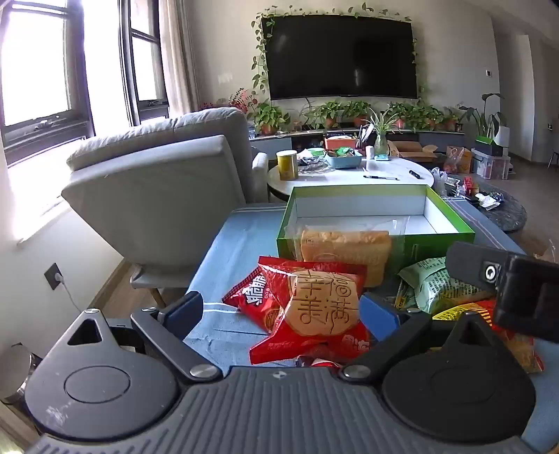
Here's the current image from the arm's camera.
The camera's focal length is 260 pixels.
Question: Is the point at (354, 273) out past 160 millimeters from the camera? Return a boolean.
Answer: true

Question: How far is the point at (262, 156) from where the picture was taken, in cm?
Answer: It's about 112.0 centimeters away.

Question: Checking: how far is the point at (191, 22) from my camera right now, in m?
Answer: The camera is 1.911 meters from the point at (191, 22).

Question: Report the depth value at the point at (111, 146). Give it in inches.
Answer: That's 23.0 inches.

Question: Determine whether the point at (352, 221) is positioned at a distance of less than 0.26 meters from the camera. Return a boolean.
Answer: false

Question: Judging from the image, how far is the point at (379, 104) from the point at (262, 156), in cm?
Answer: 194.6 centimeters

